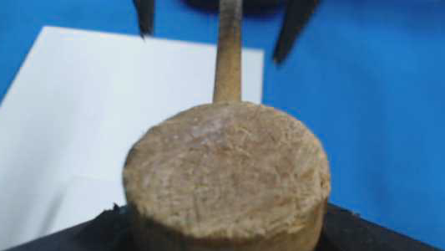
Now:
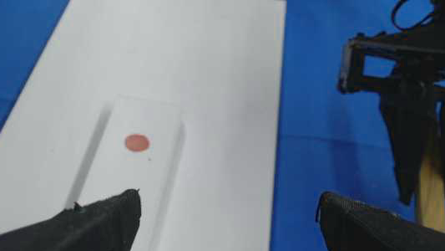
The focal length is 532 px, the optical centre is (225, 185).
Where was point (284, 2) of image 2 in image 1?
[262, 55]
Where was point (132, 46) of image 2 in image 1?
[92, 112]
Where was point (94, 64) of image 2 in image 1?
[48, 134]
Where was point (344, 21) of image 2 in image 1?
[326, 76]
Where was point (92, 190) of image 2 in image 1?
out of view
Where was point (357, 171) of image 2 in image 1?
out of view
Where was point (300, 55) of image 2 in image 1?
hidden
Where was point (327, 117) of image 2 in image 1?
hidden
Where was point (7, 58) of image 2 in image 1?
out of view
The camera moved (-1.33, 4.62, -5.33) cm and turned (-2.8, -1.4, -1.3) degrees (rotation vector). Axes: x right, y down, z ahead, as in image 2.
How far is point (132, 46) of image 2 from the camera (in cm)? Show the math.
Match in image 1: (92, 112)
Lens distortion: small
With the camera's turn undone = (92, 112) rotated by (2.8, 1.4, 1.3) degrees = (107, 83)
Parallax in y = 83 - 46 = 37 px
Pixels from centre = 83 - 185 = -102 px
Depth = (focal length * move down - pixels from centre * move ahead) / parallax = (532 * 4.62 - (-102) * (-5.33)) / 37 = (2457.84 - 543.66) / 37 = 1914.18 / 37 = 51.7 cm
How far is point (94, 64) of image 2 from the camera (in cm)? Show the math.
Match in image 1: (48, 134)
Lens distortion: small
With the camera's turn undone = (48, 134) rotated by (2.8, 1.4, 1.3) degrees = (63, 104)
Parallax in y = 104 - 64 = 40 px
Pixels from centre = 104 - 185 = -81 px
Depth = (focal length * move down - pixels from centre * move ahead) / parallax = (532 * 4.62 - (-81) * (-5.33)) / 40 = (2457.84 - 431.73) / 40 = 2026.11 / 40 = 50.7 cm
